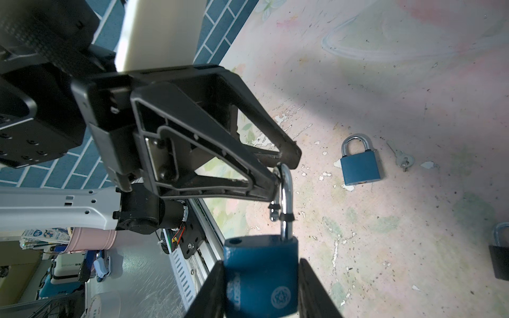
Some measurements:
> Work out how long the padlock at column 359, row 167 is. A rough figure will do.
8 cm
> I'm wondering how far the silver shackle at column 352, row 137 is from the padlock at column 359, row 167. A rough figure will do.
5 cm
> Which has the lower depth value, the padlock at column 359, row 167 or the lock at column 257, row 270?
the lock
